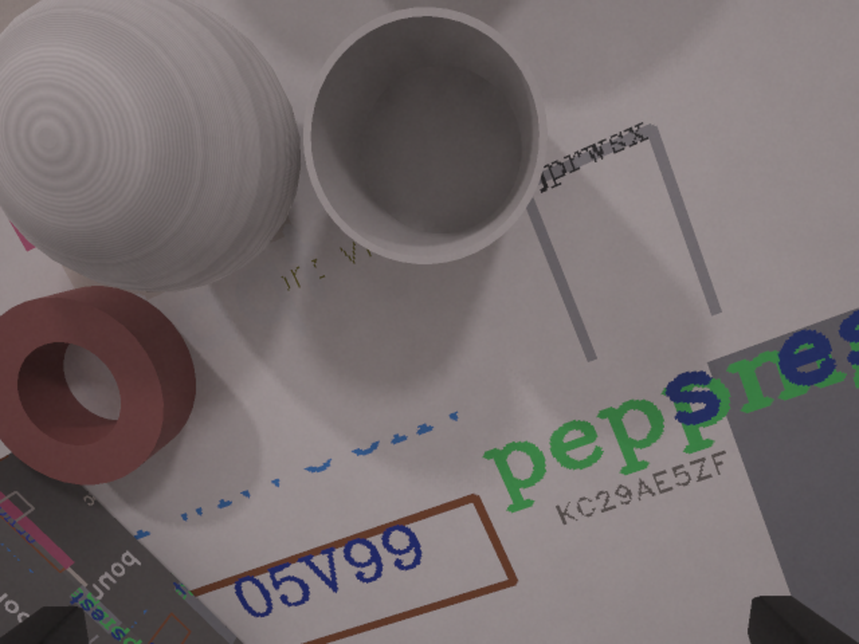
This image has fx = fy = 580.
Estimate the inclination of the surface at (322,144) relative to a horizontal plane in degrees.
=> 90°
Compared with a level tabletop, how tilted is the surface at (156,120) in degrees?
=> 37°
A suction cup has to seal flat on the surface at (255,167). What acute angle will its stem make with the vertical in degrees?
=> 63°
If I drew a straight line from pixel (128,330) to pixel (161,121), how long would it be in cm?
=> 7.7 centimetres
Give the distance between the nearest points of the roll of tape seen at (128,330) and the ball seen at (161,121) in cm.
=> 2.0 centimetres
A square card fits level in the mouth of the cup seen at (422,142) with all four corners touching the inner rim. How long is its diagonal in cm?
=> 4.7 centimetres
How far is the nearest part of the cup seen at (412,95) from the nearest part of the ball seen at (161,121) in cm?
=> 0.6 centimetres
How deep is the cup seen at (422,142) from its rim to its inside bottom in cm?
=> 4.2 centimetres
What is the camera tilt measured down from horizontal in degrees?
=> 75°
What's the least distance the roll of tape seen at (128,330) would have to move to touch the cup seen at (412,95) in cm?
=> 7.3 centimetres
